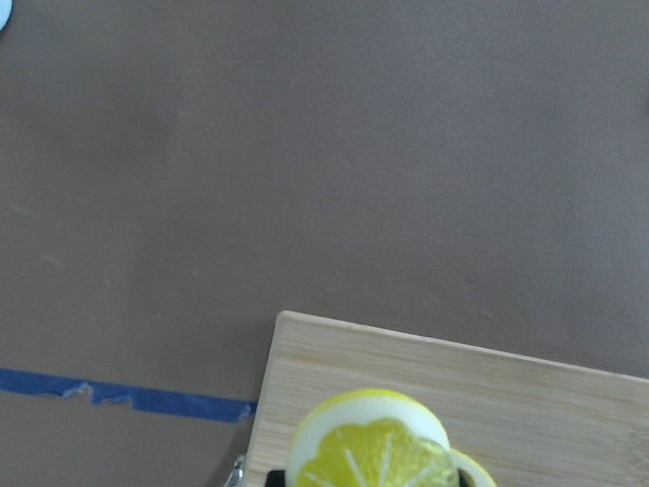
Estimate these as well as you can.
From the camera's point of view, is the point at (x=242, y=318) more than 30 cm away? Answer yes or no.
No
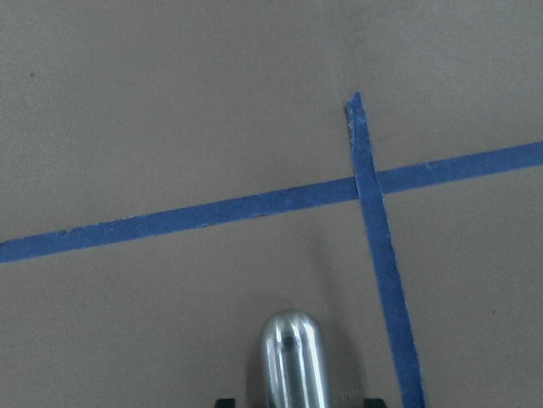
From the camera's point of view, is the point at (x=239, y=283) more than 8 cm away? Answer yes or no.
Yes
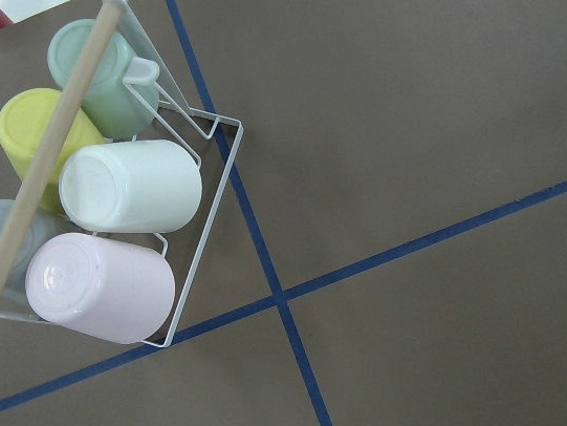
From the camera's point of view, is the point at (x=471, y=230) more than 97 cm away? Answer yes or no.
No
